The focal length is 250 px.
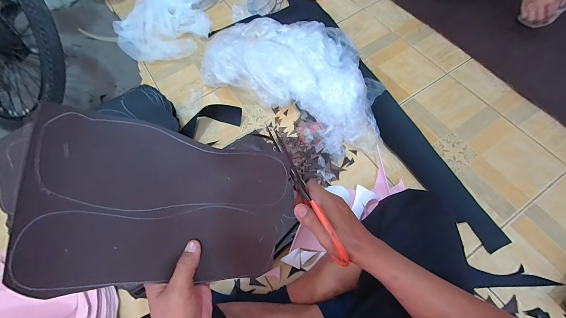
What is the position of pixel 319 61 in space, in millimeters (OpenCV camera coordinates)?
(104, -276, 701)

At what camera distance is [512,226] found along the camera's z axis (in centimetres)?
57.8

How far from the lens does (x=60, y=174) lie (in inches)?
9.41

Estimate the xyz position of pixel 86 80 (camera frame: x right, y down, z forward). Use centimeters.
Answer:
(-67.3, -26.8, 84.5)

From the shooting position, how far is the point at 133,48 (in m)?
0.898

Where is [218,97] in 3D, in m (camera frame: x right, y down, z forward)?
(-0.213, -0.204, 0.817)

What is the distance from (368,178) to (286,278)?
0.326 m

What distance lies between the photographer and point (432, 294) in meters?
0.304

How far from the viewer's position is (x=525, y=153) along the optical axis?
0.659 meters

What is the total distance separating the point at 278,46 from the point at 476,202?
66.0cm

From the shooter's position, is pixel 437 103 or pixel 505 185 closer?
pixel 505 185

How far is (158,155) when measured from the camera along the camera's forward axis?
29.7 cm

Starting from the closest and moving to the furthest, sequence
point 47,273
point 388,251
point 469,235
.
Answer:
1. point 47,273
2. point 388,251
3. point 469,235

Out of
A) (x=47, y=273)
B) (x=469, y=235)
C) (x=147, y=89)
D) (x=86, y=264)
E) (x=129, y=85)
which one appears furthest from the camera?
(x=129, y=85)

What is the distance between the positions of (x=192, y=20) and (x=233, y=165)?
85.8 centimetres

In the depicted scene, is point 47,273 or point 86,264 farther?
point 86,264

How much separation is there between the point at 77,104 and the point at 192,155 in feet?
2.441

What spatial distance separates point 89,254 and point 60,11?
1.246 metres

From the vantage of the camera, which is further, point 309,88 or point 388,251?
point 309,88

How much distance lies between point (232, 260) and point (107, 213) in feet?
0.520

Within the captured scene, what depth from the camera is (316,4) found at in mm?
957

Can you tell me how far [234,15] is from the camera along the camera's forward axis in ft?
3.130

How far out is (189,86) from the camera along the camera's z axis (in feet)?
2.725
